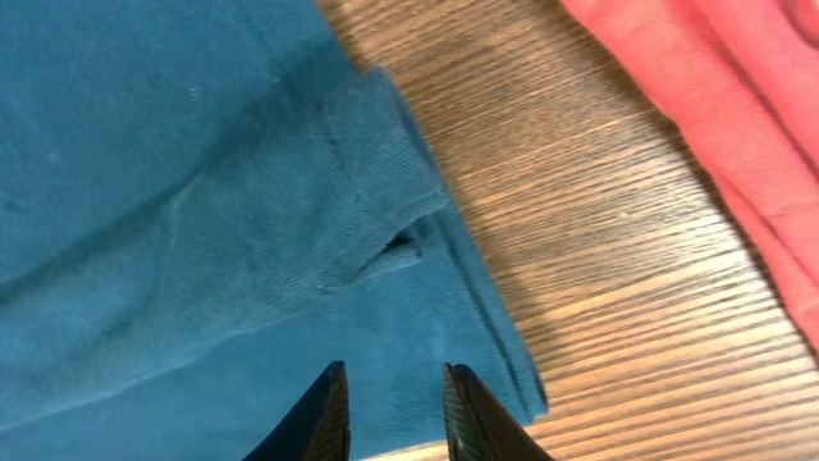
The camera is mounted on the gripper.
The hand-frame displacement from the fingertips to the blue cloth @ (x=237, y=249) is 56 mm left, 9 mm up and 49 mm forward.
